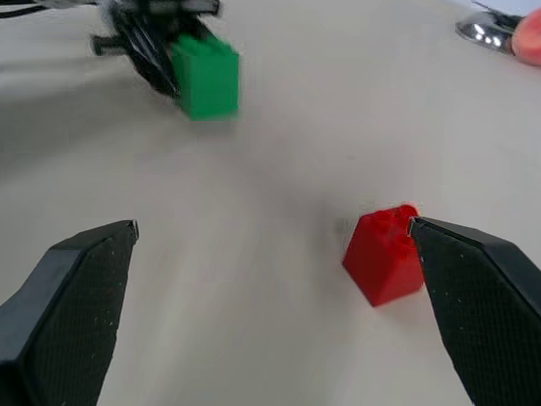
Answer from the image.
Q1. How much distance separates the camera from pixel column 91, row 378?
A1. 7.2 cm from the camera.

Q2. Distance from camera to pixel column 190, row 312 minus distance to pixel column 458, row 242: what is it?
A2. 11.4 cm behind.

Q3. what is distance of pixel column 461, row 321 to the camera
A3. Roughly 8.0 cm from the viewpoint.

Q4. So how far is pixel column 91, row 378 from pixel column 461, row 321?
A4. Estimated: 7.2 cm.

